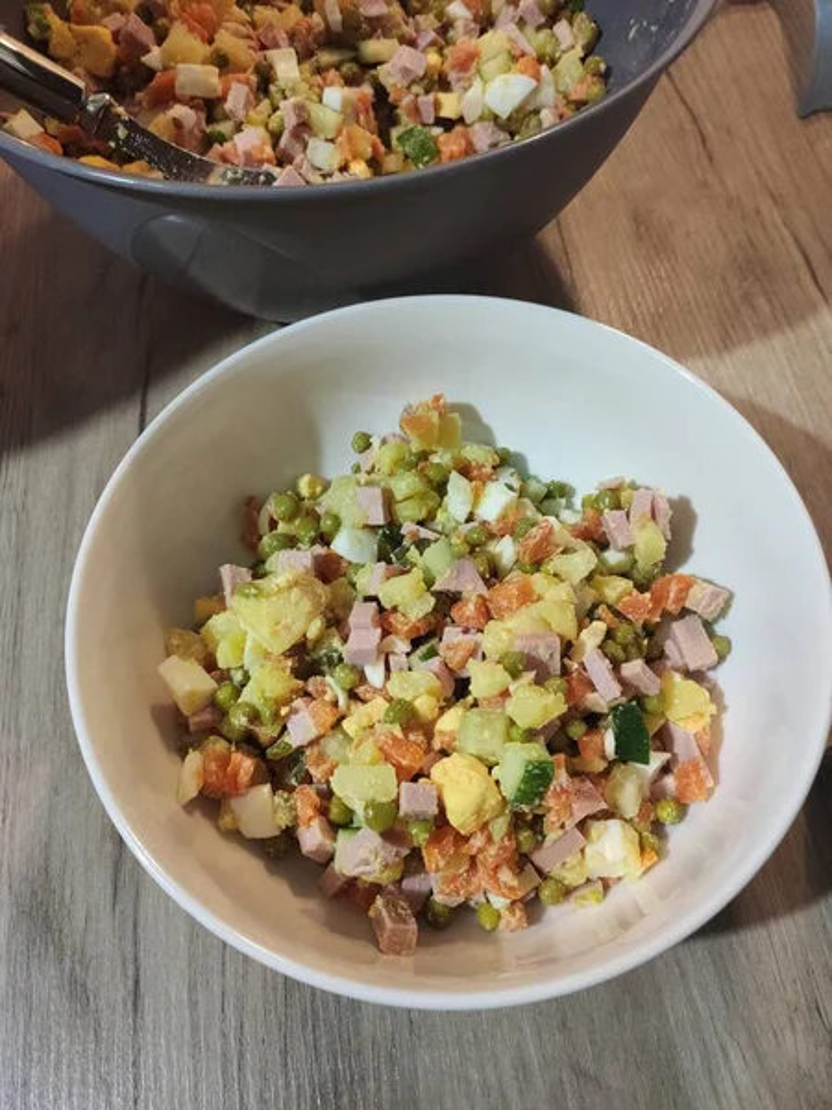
Ignore everything else; how wide is the diced ham cube at (394,924), in cm? Tell me briefly.

Close to 1 cm.

how far away is the diced ham cube at (394,924) from the camera in this shot
Give it in cm. Answer in a sentence.

That's 34 cm.

